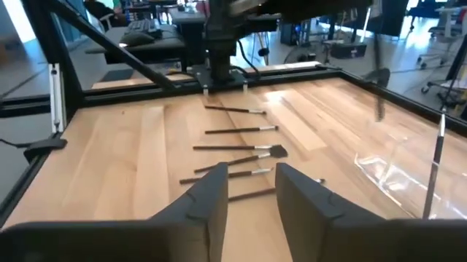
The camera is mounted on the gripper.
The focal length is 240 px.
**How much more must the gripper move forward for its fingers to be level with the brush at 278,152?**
26.3 cm

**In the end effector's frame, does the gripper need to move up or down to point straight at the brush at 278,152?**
down

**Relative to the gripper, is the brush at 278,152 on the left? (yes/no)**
no

